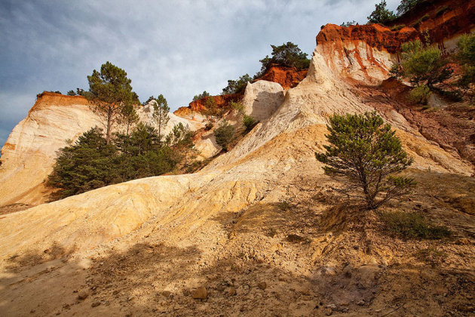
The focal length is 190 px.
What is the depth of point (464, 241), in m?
4.133
